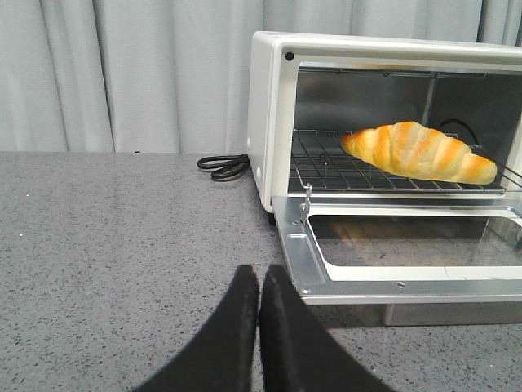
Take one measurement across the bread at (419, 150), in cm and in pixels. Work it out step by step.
Physical span ≈ 5.4 cm
Edge pixels: (414, 178), (425, 127)
Span in the image = √((425 − 414)² + (178 − 127)²) = 52 px
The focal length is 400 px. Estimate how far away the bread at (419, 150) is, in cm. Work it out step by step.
Depth = focal length × physical span ÷ span in the image = 400 × 5.4 ÷ 52 = 41.5 cm
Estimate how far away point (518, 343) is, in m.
0.308
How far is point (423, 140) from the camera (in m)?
0.409
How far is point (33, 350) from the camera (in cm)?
27.9
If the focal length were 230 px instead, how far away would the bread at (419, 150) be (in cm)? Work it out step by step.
Depth = focal length × physical span ÷ span in the image = 230 × 5.4 ÷ 52 = 23.9 cm
